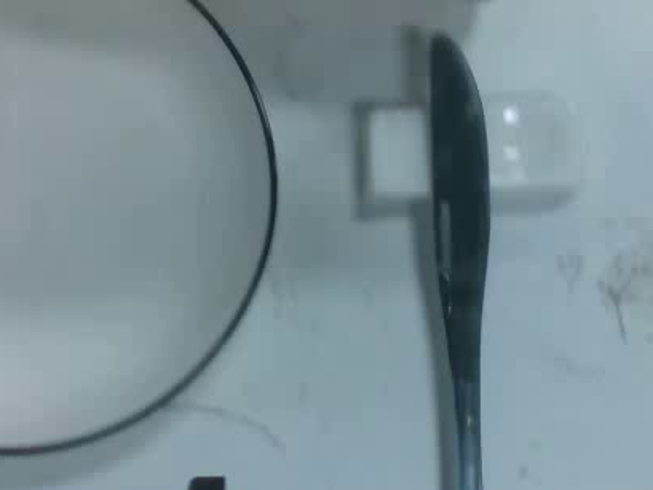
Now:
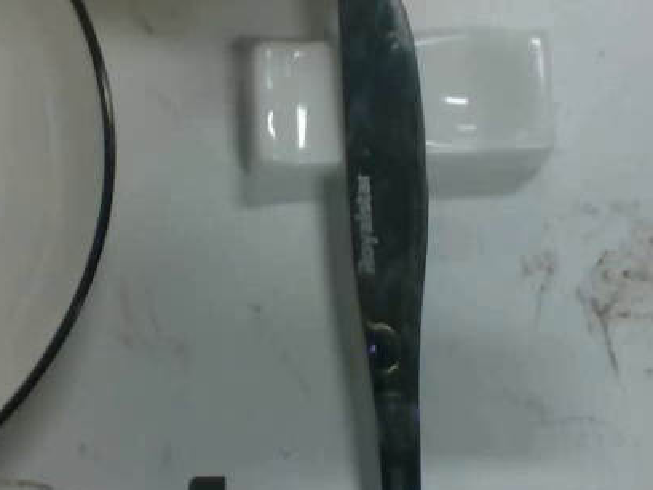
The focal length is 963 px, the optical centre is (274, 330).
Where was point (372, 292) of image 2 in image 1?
[449, 283]
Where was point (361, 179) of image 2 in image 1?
[443, 206]
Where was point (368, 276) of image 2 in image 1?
[446, 272]
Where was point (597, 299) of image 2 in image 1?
[612, 287]
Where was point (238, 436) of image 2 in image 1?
[354, 380]
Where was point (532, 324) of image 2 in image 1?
[564, 305]
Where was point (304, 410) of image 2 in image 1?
[400, 363]
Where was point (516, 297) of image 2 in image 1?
[553, 285]
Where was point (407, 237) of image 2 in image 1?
[475, 244]
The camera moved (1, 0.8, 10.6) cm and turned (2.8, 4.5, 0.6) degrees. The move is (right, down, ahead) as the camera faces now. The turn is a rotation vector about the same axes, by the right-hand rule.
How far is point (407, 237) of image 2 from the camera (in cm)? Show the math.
In image 1: (475, 244)
Lens distortion: small
With the camera's turn undone = (475, 244) rotated by (-2.8, -4.5, -0.6) degrees = (396, 290)
Parallax in y = 290 − 237 = 53 px
Pixels from centre = 290 − 330 = -40 px
Depth = (focal length × move down − pixels from centre × move ahead) / parallax = (963 × 0.8 − (-40) × 10.6) / 53 = (770.4 − (-424)) / 53 = 1194.4 / 53 = 22.5 cm
